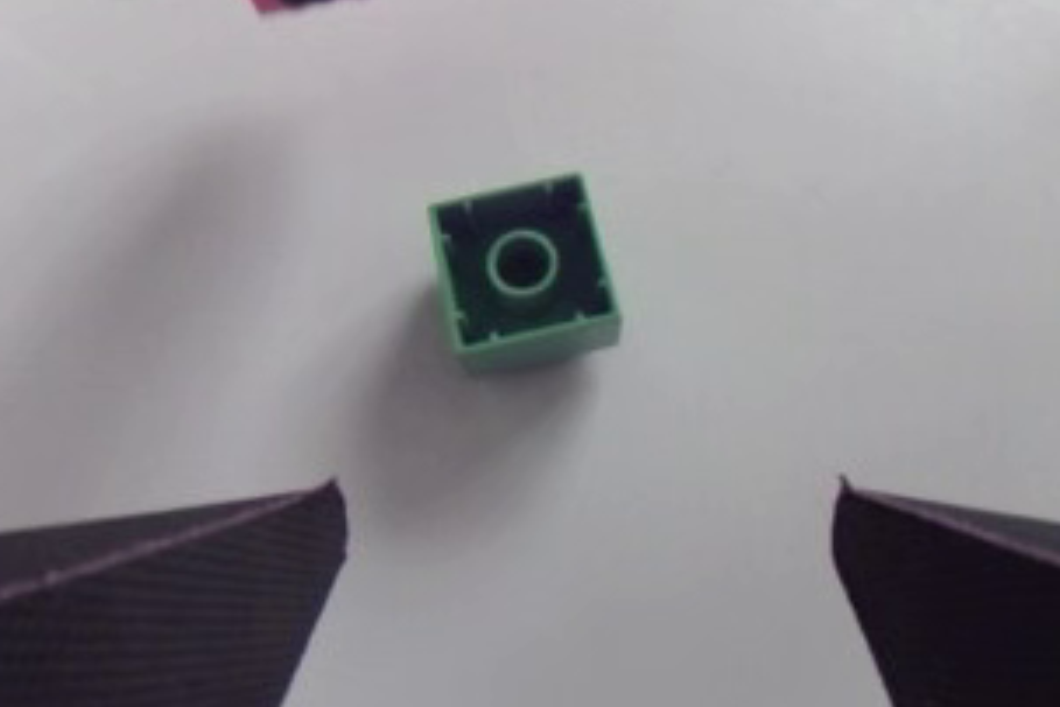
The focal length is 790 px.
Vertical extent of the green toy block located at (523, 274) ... 0.023 metres.
